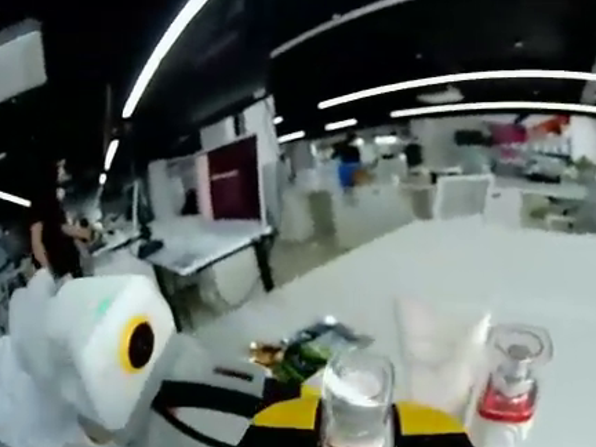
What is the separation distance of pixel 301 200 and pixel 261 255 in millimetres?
2759

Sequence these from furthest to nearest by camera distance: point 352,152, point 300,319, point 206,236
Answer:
1. point 352,152
2. point 206,236
3. point 300,319

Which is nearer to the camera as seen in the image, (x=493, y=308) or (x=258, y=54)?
(x=493, y=308)

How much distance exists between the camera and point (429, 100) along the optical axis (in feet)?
12.478

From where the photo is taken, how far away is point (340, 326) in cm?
46.9

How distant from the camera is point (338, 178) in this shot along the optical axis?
327.3cm

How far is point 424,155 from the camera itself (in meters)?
3.957

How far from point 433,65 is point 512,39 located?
1259 mm

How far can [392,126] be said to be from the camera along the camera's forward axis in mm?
4182

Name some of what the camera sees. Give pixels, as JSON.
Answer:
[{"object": "clear-capped bottle", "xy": [353, 421]}]

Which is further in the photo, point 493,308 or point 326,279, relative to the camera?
point 326,279

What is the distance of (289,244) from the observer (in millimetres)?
3801

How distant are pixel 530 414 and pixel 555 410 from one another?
0.593ft

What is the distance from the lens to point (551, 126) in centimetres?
287.5

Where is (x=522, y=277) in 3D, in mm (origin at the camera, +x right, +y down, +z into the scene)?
(475, 105, 484)

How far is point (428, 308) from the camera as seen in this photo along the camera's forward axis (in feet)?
0.482

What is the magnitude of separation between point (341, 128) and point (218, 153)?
4092 millimetres

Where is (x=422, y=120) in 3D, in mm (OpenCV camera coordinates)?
(1772, -1602, 3917)
